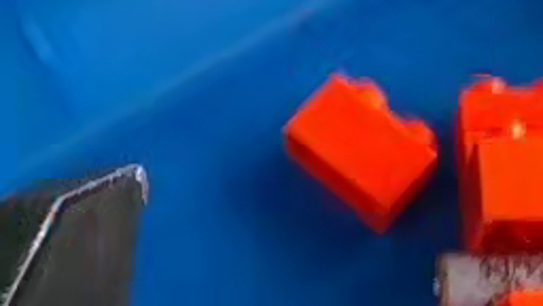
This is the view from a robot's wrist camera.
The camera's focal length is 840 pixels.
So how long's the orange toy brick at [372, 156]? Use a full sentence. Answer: The physical length of the orange toy brick at [372, 156] comes to roughly 3.2 centimeters.
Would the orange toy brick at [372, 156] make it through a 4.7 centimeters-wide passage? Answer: yep
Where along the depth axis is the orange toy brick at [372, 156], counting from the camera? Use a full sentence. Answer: The range from the camera to the orange toy brick at [372, 156] is 18.8 centimeters.
